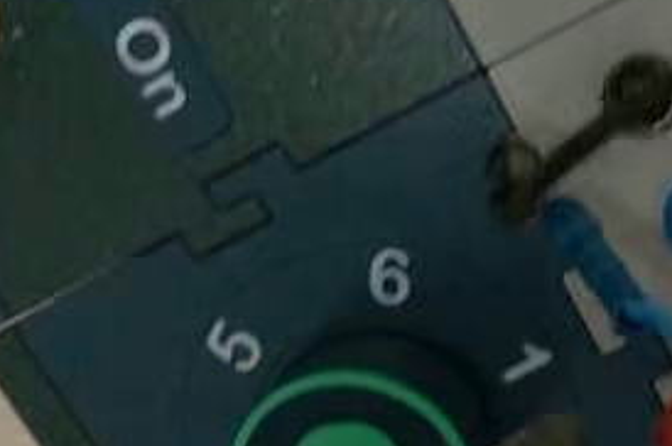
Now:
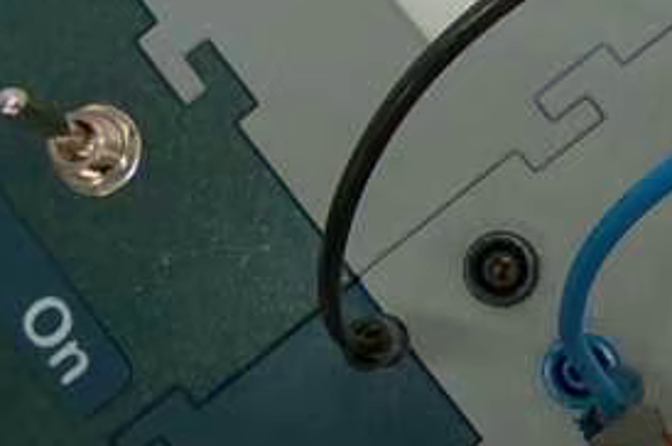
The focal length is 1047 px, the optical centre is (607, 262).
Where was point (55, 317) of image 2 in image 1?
[151, 43]
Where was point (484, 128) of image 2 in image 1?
out of view
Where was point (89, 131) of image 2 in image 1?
out of view
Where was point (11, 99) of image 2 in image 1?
out of view
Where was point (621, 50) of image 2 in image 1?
out of view
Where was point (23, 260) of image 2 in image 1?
out of view
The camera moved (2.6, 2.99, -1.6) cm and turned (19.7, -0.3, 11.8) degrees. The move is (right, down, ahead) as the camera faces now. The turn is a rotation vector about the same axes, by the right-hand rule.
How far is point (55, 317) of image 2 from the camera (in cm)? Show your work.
Same point in image 1: (151, 43)
Lens distortion: small
Without the rotation = (151, 43) rotated by (-19.7, 0.3, -11.8) degrees = (158, 502)
Shift in y = 502 - 317 = 185 px
Pixels from centre = 502 - 262 = 240 px
Depth = (focal length * move down - pixels from centre * move ahead) / shift = (1047 * 2.99 - 240 * (-1.6)) / 185 = (3130.53 - (-384)) / 185 = 3514.53 / 185 = 19.0 cm
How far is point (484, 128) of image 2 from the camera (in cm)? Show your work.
Same point in image 1: out of view, so can't triangulate
Depth ≈ 19.1 cm
